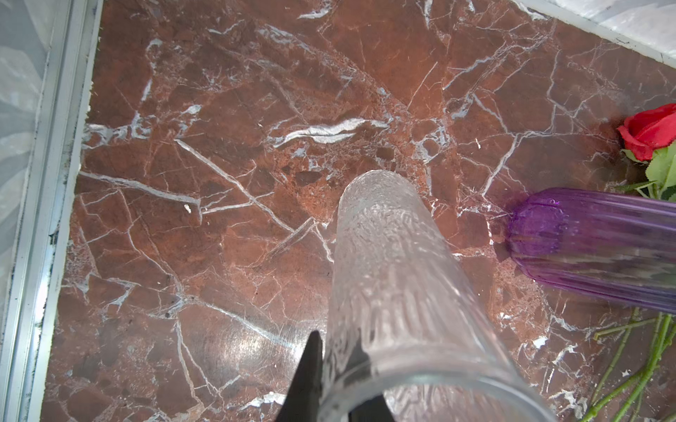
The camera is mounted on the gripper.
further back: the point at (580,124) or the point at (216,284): the point at (580,124)
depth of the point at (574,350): 12.6 inches
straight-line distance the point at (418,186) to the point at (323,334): 7.4 inches
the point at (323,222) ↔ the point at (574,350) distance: 15.0 inches
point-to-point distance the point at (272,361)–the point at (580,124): 18.0 inches
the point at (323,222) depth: 10.1 inches
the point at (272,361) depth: 10.2 inches
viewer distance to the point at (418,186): 10.6 inches
